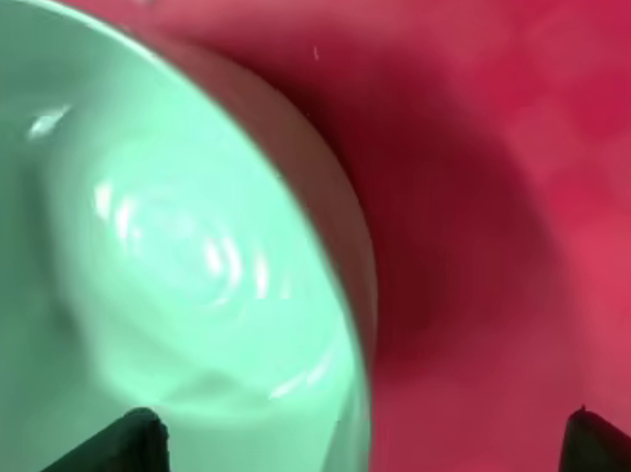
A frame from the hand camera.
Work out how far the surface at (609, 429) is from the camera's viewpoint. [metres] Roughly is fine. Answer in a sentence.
From where the picture was taken, the surface at (609, 429) is about 0.08 metres away.
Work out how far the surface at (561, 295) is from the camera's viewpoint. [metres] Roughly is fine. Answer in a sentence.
From where the picture was taken, the surface at (561, 295) is about 0.12 metres away.
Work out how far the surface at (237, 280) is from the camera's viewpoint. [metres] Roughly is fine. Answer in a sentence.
From where the picture was taken, the surface at (237, 280) is about 0.14 metres away.
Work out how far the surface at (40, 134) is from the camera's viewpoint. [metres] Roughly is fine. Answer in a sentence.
From where the picture was taken, the surface at (40, 134) is about 0.14 metres away.
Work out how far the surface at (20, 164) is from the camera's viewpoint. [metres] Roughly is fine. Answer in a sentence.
From where the picture was taken, the surface at (20, 164) is about 0.14 metres away.
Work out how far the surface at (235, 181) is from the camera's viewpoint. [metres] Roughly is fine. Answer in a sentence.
From where the picture was taken, the surface at (235, 181) is about 0.13 metres away.
